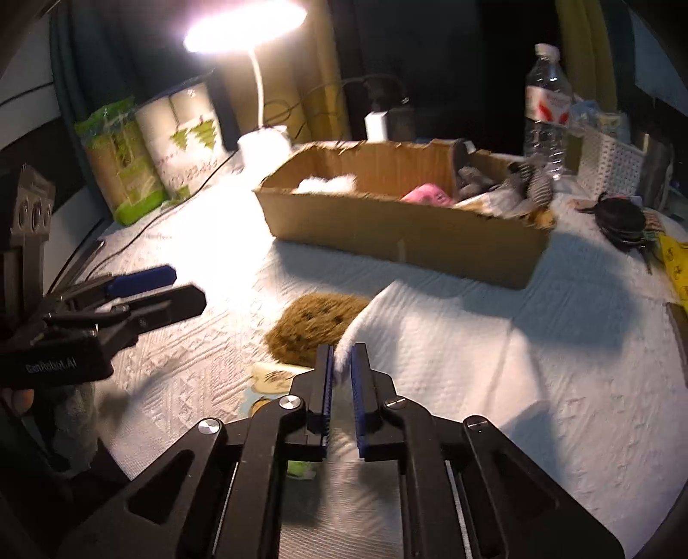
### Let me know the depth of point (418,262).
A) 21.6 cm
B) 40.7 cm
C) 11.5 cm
A) 21.6 cm

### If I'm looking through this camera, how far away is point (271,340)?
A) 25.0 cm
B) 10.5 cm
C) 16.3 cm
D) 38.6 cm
C) 16.3 cm

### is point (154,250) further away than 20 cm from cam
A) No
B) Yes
B) Yes

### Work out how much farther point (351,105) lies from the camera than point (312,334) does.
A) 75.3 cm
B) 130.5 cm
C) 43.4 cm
C) 43.4 cm

